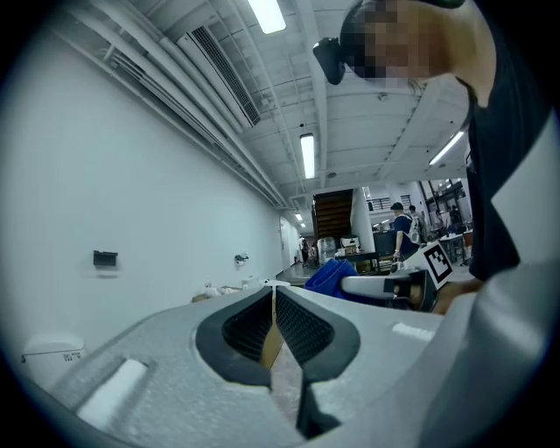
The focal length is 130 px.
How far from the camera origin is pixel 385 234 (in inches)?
121.65

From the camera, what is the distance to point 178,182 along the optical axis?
4.103ft

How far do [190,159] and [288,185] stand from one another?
9.110 feet

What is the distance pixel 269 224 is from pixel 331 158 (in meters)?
2.385

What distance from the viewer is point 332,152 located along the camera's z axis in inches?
95.55

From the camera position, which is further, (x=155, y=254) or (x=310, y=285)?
(x=155, y=254)

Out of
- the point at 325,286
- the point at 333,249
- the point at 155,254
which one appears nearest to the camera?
the point at 325,286

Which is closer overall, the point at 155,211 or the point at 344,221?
the point at 155,211

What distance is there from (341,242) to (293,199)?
218.1 cm

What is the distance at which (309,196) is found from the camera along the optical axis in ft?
13.010

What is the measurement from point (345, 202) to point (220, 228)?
3705mm

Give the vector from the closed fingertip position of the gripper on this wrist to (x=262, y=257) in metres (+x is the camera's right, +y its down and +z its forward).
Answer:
(-0.321, 0.816, 3.006)

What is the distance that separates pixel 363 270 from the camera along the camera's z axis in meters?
2.896

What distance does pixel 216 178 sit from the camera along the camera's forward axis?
75.64 inches

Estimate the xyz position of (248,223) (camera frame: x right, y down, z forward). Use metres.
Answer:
(-0.573, 0.037, 2.682)

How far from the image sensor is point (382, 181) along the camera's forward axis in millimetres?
3117

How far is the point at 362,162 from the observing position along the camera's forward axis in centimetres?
270.7

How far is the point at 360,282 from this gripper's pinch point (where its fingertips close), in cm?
12.3

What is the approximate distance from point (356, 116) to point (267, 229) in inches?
125.69

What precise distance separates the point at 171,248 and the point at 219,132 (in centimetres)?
147.9

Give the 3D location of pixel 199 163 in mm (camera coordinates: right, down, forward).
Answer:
(-1050, -803, 1577)

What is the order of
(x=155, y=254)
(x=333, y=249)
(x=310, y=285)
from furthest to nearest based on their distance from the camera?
1. (x=333, y=249)
2. (x=155, y=254)
3. (x=310, y=285)

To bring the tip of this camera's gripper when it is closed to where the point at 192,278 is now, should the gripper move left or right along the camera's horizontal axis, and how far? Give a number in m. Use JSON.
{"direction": "left", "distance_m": 0.926}

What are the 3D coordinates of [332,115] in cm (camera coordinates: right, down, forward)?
(85.7, -159.4, 158.3)

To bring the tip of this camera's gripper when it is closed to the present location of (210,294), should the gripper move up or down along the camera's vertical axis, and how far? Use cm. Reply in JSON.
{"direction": "down", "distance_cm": 70.9}

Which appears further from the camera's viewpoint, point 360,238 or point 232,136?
point 360,238

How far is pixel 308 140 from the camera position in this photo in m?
1.672
